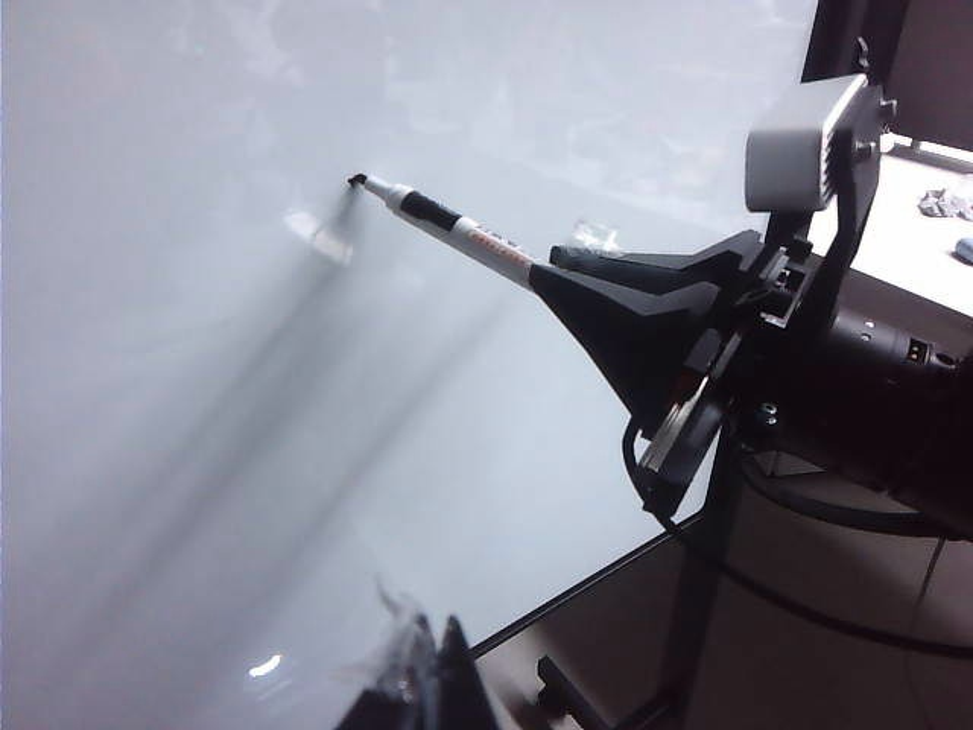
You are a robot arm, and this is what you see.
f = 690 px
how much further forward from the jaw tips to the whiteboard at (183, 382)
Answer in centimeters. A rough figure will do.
22
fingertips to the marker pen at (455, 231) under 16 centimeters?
nope
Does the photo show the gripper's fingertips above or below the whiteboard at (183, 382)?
below
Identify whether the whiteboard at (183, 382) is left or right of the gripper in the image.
left
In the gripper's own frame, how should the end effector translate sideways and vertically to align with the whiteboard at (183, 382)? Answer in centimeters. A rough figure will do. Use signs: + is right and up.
-14, -9
